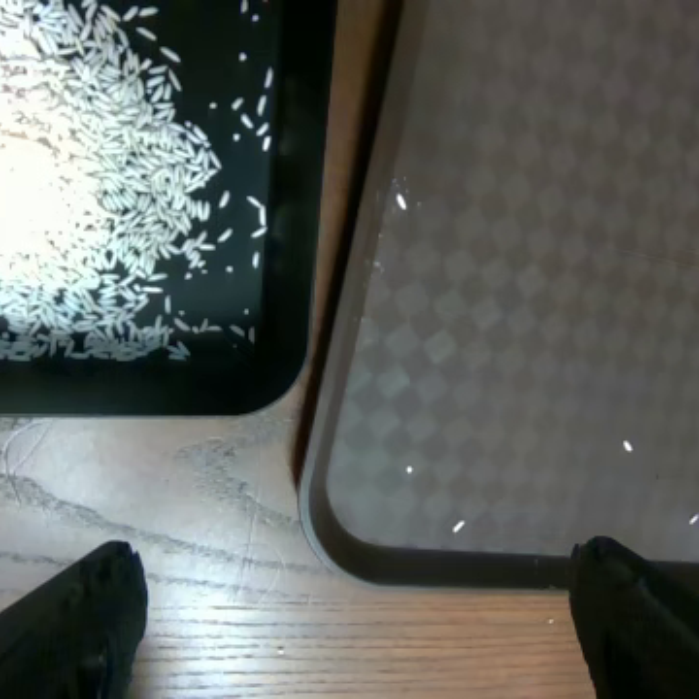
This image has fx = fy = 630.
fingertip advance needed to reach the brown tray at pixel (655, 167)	21cm
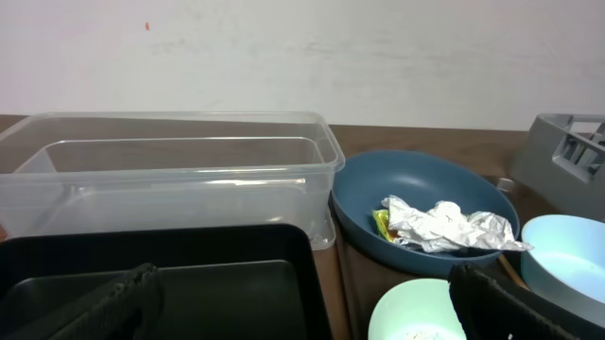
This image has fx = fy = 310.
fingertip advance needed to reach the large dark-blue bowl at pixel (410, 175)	31cm
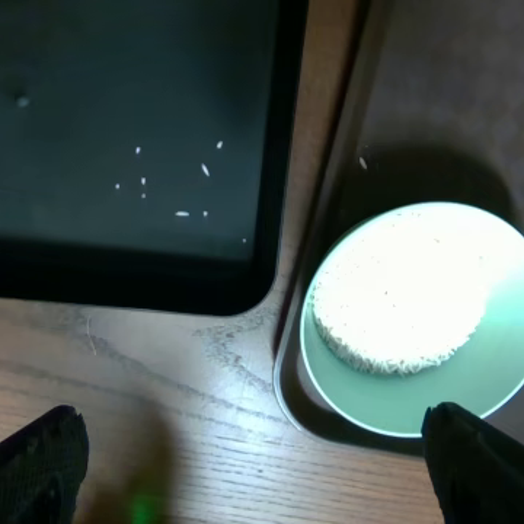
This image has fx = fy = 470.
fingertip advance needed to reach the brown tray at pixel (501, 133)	18cm
